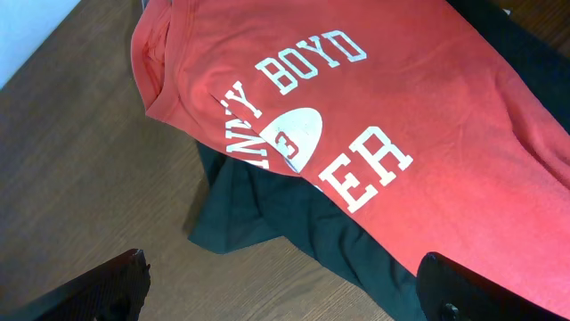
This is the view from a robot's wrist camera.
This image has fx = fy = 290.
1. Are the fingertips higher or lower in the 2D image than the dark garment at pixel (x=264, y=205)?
Lower.
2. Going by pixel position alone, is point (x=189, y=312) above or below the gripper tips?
Below.
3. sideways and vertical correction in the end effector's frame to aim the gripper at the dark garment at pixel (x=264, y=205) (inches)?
0.8 inches to the left, 3.9 inches down.
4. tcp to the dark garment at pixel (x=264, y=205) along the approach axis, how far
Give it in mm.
186 millimeters.
